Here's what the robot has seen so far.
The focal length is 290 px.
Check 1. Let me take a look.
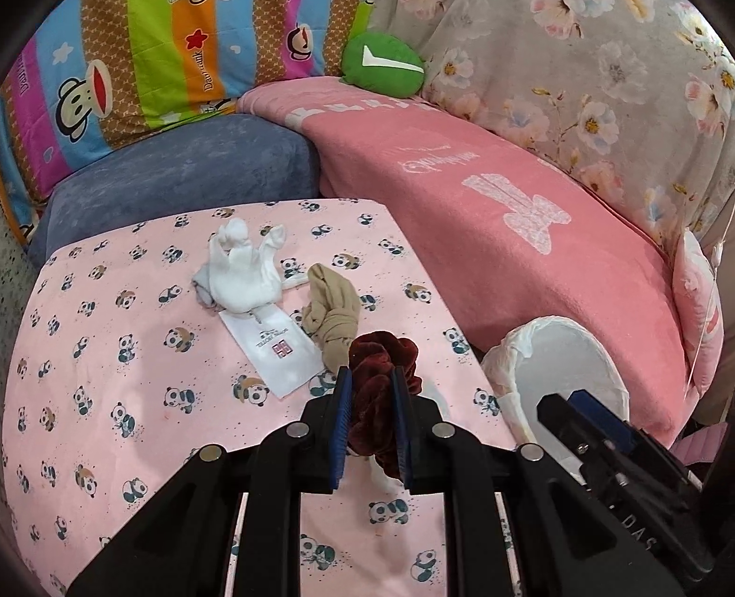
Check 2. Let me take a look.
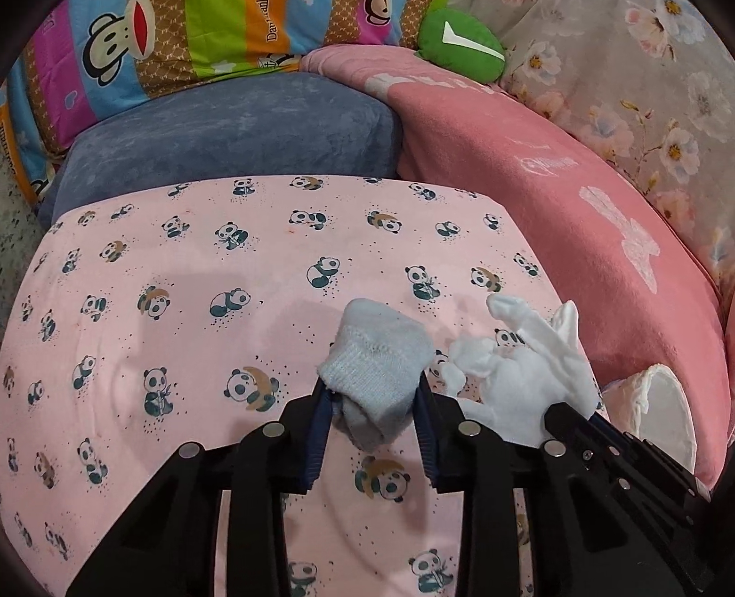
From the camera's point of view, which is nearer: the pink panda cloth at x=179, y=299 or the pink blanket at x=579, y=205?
The pink panda cloth
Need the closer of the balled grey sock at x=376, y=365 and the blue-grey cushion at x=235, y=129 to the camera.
The balled grey sock
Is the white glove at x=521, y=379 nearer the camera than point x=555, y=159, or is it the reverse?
The white glove at x=521, y=379
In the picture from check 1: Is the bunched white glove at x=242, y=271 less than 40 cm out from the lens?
Yes
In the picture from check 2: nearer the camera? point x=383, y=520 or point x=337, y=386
Point x=337, y=386
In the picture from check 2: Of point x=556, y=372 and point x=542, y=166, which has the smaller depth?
Point x=556, y=372
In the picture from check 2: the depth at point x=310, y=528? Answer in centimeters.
12.9 cm
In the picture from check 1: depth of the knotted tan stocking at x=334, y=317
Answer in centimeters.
26.9 cm
